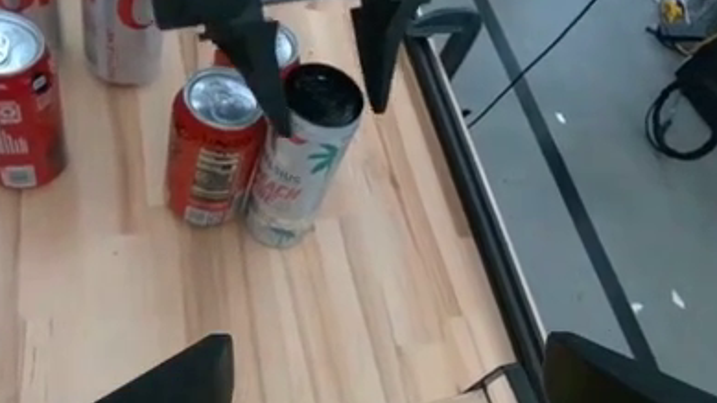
Does the silver can at <301, 155> lie on the left-hand or right-hand side of the gripper? Reply in plain English. Looks like left.
The red can at <293, 45> sits on which side of the fingers, left or right? Reply in plain English. Easy: left.
How far ahead of your fingertips is the red can at <293, 45>, counting only the way the gripper faces? Reply in plain English. 38.3 centimetres forward.
Teleop check: in the wrist view, should I jog up or down to line up with the red can at <293, 45>, and how far? Reply in plain English. Around 4.4 centimetres up, I think.
